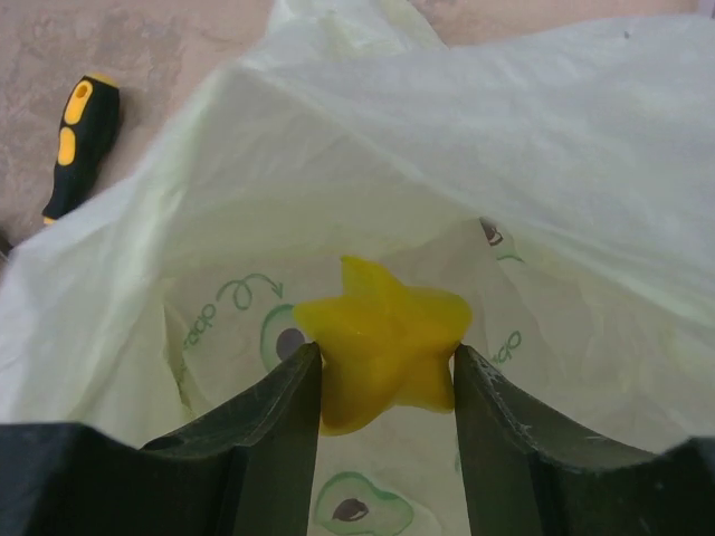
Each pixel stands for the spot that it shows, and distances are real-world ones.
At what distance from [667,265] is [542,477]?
0.616ft

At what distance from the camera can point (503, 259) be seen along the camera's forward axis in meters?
0.257

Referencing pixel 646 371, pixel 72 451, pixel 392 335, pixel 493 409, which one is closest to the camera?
pixel 72 451

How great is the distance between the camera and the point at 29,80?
37.1 centimetres

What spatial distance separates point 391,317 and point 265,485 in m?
0.065

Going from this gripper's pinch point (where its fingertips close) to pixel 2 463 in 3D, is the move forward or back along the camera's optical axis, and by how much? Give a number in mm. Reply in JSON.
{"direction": "back", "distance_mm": 113}

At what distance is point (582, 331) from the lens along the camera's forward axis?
23.7cm

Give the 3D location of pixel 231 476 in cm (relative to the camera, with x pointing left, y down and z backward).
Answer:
(1.7, 2.8, -6.5)

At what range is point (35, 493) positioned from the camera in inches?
1.41

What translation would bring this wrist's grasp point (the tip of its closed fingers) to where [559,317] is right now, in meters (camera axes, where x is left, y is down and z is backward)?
(-0.094, -0.003, -0.095)

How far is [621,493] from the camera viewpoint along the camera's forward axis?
43mm

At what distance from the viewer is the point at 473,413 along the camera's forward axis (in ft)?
0.375

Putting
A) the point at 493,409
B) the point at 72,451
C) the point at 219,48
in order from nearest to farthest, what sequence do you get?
the point at 72,451 < the point at 493,409 < the point at 219,48

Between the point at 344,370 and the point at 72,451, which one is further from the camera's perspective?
the point at 344,370

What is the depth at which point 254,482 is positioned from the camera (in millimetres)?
74

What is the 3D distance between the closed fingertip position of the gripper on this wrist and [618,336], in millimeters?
144

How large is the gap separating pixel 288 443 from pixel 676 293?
0.641ft

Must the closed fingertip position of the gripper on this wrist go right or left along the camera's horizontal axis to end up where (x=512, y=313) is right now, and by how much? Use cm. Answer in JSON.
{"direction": "right", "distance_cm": 7.2}

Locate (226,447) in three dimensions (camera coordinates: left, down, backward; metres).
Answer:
(0.018, 0.025, -0.070)

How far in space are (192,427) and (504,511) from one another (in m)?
0.057

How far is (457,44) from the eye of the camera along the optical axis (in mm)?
282

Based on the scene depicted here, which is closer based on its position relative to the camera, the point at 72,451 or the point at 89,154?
the point at 72,451

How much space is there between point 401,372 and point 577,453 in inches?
2.88

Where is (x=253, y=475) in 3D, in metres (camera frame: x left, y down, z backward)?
(0.015, 0.031, -0.073)

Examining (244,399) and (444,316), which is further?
(444,316)

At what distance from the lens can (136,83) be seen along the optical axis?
0.344 meters

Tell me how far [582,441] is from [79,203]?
353 mm
